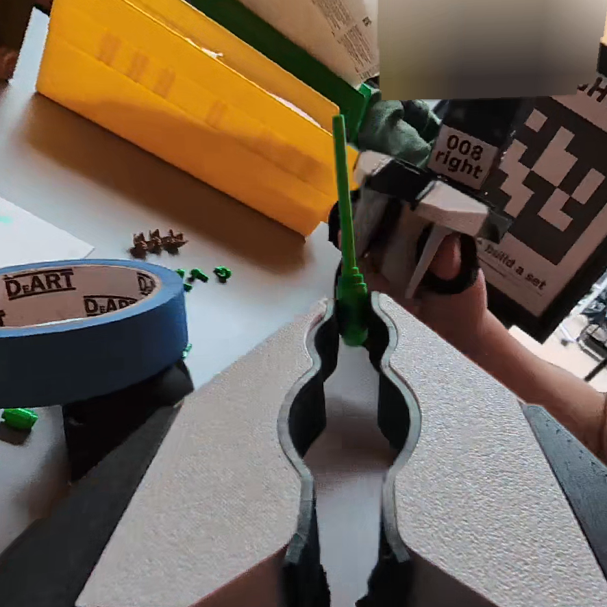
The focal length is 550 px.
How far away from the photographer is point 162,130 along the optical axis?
1.697 feet

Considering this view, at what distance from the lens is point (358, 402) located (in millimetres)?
375

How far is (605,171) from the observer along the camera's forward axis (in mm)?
614

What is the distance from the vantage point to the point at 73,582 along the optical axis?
68 mm

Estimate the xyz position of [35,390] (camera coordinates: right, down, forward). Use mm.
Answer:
(-84, 30, 186)

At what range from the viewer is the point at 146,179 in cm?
48.8

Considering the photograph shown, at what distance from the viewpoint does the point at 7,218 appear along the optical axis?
13.15 inches

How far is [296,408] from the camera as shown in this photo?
9.7cm

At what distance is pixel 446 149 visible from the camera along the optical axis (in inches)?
14.26

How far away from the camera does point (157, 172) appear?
1.664ft
